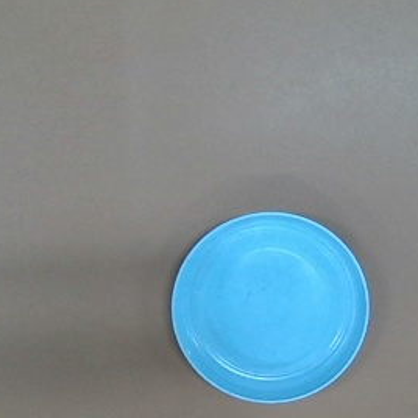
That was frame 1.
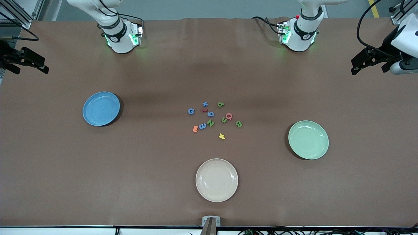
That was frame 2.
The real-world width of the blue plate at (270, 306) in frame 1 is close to 0.197 m.
